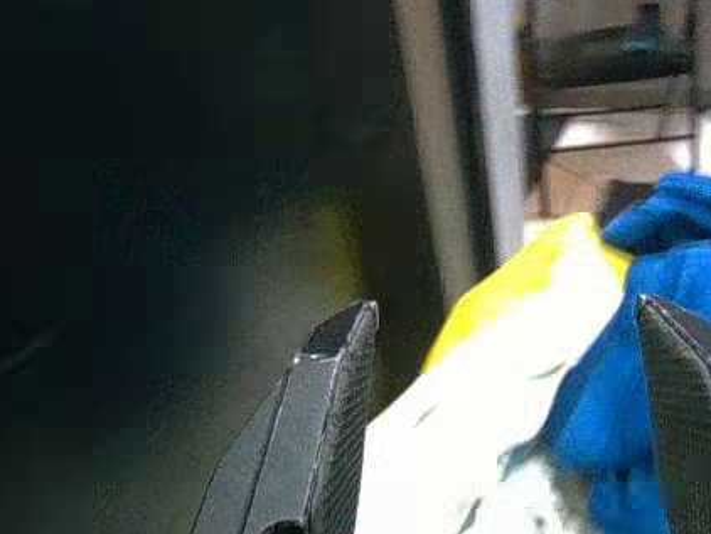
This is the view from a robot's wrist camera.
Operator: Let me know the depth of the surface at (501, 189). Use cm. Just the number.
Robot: 126
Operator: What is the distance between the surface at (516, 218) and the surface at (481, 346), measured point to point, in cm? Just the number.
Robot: 112
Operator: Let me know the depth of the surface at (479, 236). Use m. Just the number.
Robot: 1.24
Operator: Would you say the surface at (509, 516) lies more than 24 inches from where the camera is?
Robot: no
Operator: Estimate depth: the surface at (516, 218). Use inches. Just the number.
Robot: 54
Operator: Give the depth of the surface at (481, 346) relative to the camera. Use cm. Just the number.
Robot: 30
